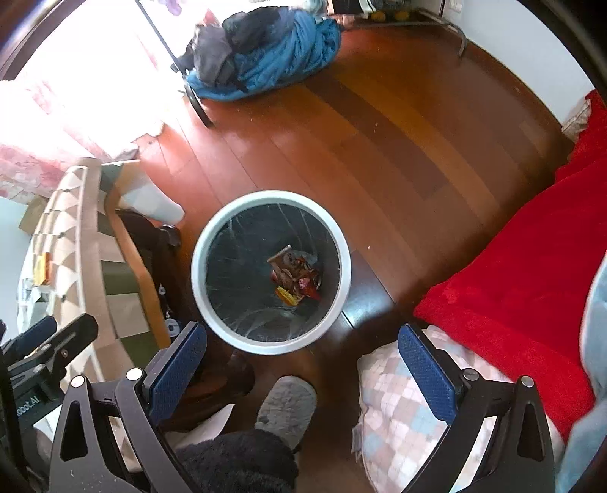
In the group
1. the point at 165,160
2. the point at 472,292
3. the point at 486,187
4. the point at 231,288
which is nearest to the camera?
the point at 472,292

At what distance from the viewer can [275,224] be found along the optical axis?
0.447 metres

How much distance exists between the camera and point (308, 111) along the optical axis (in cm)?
69.7

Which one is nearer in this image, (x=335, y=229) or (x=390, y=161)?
(x=335, y=229)

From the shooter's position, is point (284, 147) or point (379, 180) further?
point (284, 147)

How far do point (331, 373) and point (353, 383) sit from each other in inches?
2.66

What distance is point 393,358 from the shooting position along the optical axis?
0.949ft

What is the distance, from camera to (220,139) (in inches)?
29.01

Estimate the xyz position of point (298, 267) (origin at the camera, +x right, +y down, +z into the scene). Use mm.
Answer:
(-6, 18, 534)

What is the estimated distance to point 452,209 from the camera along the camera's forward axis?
571 millimetres

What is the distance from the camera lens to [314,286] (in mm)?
518

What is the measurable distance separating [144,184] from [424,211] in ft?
2.619

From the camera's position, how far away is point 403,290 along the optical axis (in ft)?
1.851

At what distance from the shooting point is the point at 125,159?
0.809 metres

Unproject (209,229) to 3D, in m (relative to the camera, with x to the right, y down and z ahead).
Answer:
(-0.152, -0.050, 0.366)

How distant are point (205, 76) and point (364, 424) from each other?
973 mm

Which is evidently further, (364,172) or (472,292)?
(364,172)

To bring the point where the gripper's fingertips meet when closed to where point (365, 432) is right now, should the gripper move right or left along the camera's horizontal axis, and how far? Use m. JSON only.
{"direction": "right", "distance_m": 0.072}

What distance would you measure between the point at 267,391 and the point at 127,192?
66.1 centimetres

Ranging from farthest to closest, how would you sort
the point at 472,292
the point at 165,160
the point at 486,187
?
the point at 165,160 > the point at 486,187 > the point at 472,292

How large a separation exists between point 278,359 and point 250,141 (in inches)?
27.06

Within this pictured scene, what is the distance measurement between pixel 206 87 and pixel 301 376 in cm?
99.1

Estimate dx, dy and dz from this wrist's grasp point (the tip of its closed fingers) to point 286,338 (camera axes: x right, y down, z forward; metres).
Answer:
(-0.022, 0.083, 0.213)

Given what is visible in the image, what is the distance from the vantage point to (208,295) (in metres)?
0.367

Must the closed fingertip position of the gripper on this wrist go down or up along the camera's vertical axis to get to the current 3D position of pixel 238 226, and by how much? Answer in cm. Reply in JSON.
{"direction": "up", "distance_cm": 9.5}

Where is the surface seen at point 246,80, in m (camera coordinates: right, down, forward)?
(-0.189, -0.619, 0.618)

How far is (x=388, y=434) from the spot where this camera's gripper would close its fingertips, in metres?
0.173
